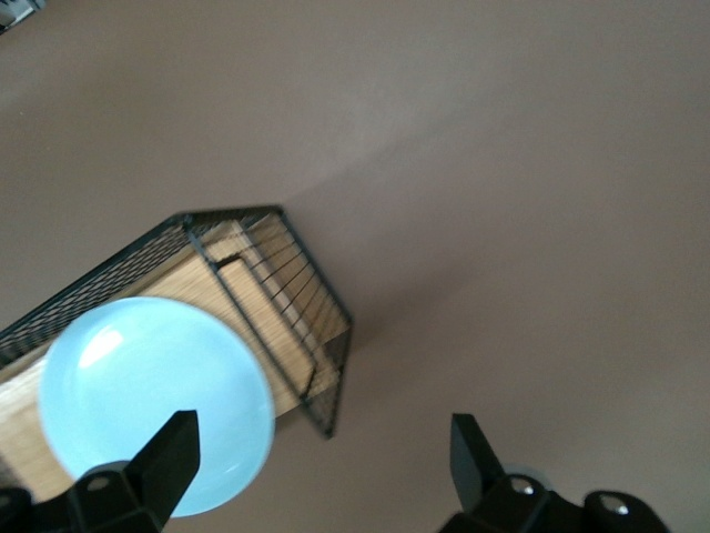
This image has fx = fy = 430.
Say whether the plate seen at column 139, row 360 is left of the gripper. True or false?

true

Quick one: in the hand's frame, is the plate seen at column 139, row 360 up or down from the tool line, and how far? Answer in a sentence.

The gripper's vertical error to the plate seen at column 139, row 360, expressed in its own frame, is 2.6 centimeters down.

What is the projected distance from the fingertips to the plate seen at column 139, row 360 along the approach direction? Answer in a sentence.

In the gripper's forward direction, the gap from the tips to the plate seen at column 139, row 360 measures 15.1 centimeters.

